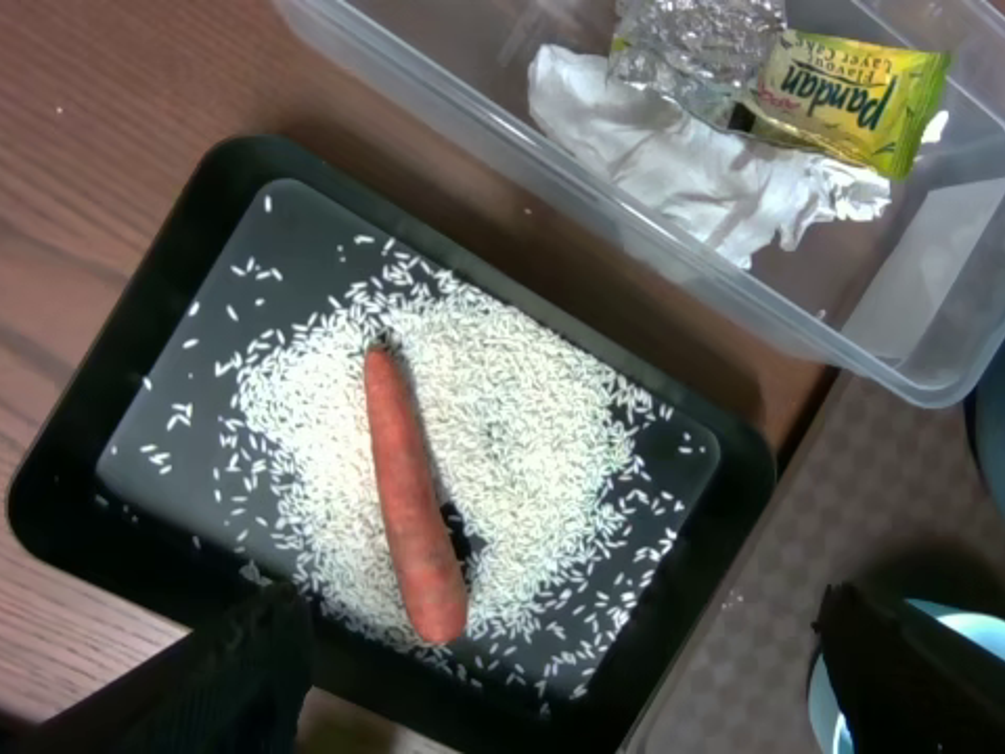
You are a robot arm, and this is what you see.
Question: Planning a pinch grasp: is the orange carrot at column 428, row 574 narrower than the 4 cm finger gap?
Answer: Yep

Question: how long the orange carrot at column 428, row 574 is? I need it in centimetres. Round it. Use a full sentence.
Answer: The span of the orange carrot at column 428, row 574 along its longest direction is 13 cm.

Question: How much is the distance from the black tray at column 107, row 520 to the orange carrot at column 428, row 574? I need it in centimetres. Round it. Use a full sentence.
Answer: The actual distance between the black tray at column 107, row 520 and the orange carrot at column 428, row 574 is close to 14 cm.

